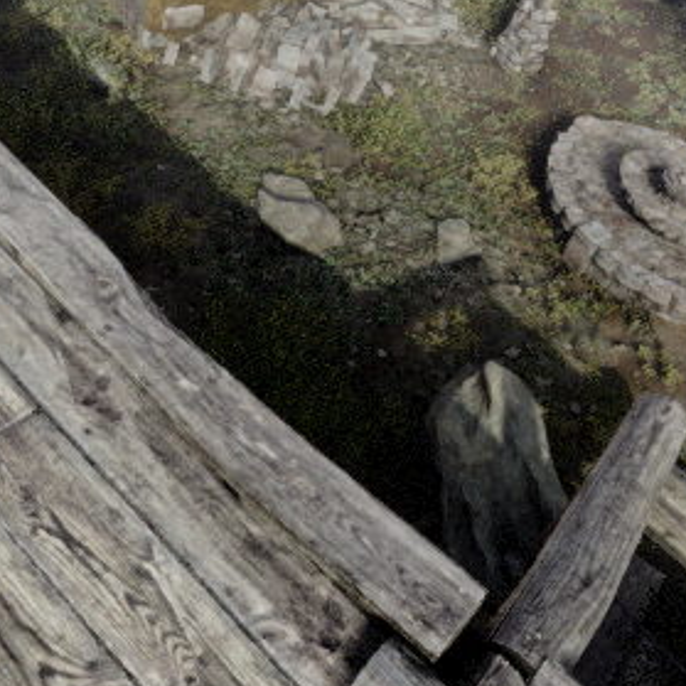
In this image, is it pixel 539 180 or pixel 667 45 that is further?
pixel 667 45

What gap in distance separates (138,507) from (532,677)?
1915 mm

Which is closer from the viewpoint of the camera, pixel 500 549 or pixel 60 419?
pixel 60 419

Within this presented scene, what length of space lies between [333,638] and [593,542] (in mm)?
1454

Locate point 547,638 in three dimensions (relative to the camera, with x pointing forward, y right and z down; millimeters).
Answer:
(3875, 957, 1289)

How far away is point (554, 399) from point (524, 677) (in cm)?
578

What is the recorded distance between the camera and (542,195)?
11.5 meters

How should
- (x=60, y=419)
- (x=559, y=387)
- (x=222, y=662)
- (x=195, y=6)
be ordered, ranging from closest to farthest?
1. (x=222, y=662)
2. (x=60, y=419)
3. (x=559, y=387)
4. (x=195, y=6)

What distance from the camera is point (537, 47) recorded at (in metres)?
13.4

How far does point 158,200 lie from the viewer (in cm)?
1009

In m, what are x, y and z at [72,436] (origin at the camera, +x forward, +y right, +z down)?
(4.18, -1.27, 0.39)

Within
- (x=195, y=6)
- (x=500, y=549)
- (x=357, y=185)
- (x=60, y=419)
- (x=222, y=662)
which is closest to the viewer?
(x=222, y=662)

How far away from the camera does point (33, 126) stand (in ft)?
32.6

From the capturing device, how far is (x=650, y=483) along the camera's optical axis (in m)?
4.84

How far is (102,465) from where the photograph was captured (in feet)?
13.5

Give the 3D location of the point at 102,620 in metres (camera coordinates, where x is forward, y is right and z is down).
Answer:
(3.72, -0.95, 1.07)

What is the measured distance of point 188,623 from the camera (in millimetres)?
3792

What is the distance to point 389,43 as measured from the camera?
13487mm

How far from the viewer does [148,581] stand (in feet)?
12.7

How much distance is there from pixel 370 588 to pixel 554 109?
1131cm

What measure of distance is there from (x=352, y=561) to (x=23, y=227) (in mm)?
2661

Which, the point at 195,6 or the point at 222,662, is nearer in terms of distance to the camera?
the point at 222,662

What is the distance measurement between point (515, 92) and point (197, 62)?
5.37m
